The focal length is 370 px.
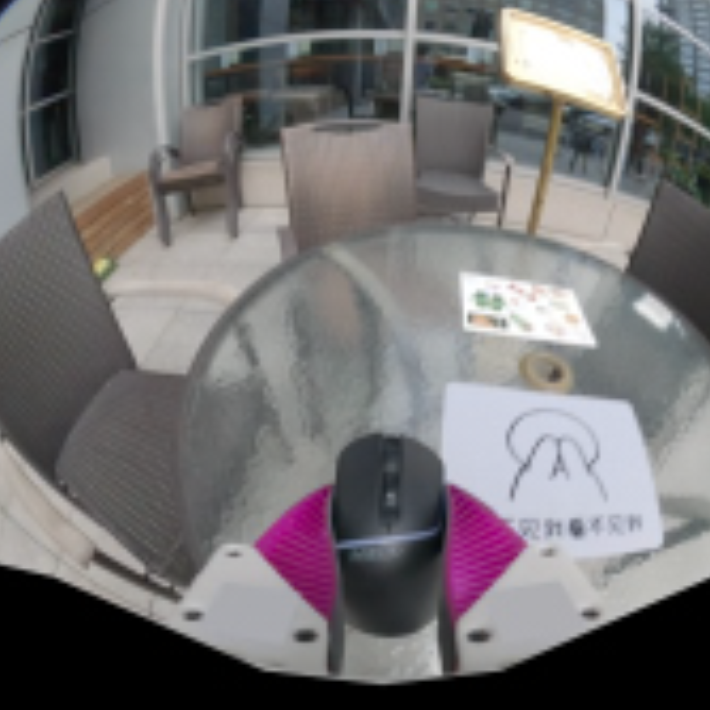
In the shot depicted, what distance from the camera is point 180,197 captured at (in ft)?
8.89

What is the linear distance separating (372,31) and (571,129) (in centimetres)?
174.8

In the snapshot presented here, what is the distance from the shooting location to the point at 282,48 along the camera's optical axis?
2129 millimetres

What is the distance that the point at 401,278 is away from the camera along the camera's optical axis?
60.5cm

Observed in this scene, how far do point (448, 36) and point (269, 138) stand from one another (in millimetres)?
1685

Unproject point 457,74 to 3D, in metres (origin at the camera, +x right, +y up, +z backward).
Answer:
(0.723, 2.116, -2.123)

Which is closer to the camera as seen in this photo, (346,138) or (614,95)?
(614,95)

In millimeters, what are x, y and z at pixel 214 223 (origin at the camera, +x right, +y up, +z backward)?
(-1126, 1029, -2668)

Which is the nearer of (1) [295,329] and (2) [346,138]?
(1) [295,329]

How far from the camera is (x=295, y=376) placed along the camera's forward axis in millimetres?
448

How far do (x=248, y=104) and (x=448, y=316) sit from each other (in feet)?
9.93

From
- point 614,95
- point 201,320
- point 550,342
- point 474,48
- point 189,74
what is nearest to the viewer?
point 550,342

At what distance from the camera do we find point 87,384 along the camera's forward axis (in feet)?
2.67

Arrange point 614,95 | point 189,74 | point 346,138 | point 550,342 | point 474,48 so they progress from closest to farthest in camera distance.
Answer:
point 550,342 → point 614,95 → point 346,138 → point 474,48 → point 189,74

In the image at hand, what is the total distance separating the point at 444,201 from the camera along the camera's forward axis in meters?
1.96

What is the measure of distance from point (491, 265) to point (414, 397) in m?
0.35

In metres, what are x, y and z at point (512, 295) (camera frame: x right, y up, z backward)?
(0.260, 0.099, -0.573)

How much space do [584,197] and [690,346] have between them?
2652 millimetres

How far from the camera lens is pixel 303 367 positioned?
1.507 ft

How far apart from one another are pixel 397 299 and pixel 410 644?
46.2 cm

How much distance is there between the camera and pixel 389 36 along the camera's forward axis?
6.299 ft

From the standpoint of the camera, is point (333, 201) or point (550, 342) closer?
point (550, 342)

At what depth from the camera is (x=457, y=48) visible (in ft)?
6.44
